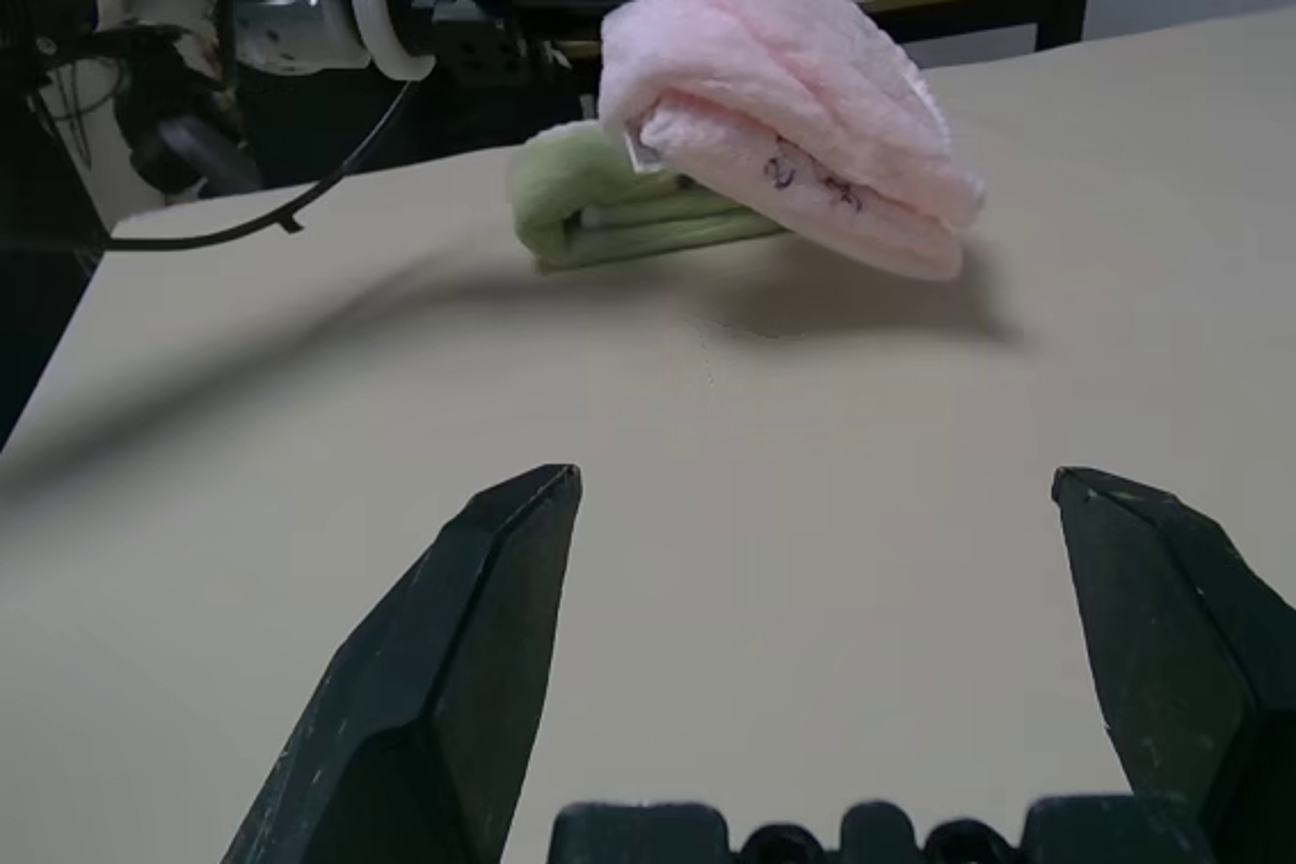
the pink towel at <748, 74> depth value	0.314 m.
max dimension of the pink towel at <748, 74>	0.148 m.
